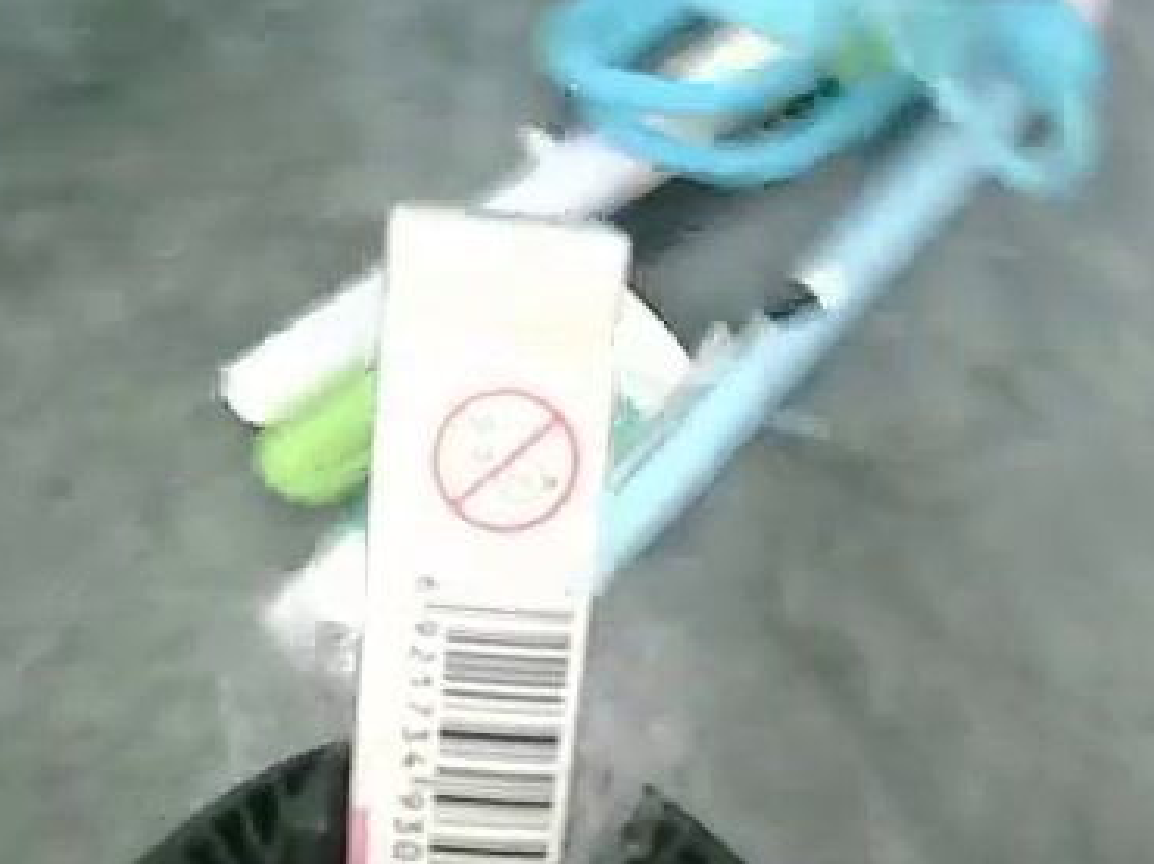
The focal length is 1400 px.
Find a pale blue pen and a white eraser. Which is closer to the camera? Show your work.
Pale blue pen: pixel (828, 325), depth ≈ 23.9 cm
White eraser: pixel (491, 606), depth ≈ 10.5 cm
Comparison: 10.5 < 23.9
Closer to the camera: white eraser
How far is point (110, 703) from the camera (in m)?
0.24
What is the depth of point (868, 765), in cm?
25.6
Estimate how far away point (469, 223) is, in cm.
9.6
